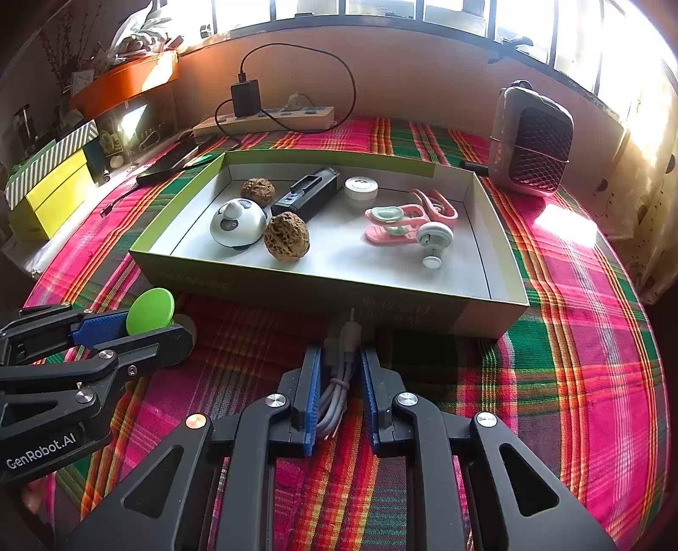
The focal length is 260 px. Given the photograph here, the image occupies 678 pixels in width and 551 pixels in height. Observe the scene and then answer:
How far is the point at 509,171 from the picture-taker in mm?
229

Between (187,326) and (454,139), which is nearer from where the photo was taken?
(187,326)

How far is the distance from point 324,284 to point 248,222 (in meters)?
0.090

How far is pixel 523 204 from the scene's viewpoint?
24.0 centimetres

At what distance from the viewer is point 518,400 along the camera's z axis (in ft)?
0.357

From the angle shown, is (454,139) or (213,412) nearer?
(213,412)

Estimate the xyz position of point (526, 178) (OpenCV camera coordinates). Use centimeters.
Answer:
(22.1, -12.4, 22.8)

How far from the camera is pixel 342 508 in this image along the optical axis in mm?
82

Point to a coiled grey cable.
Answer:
(339,382)

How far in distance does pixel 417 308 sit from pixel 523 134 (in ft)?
0.816

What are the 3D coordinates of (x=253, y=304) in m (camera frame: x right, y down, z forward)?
(-0.049, 0.012, 0.147)

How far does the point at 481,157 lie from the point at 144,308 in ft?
1.451

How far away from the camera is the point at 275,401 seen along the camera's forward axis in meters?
0.078

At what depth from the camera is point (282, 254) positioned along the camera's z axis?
0.521 ft

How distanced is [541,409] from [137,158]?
2.233ft

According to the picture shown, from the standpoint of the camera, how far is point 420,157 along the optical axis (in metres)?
0.298

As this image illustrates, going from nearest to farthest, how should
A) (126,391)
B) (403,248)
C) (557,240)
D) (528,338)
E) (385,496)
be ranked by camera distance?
(385,496) < (126,391) < (528,338) < (403,248) < (557,240)

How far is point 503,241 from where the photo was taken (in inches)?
5.60
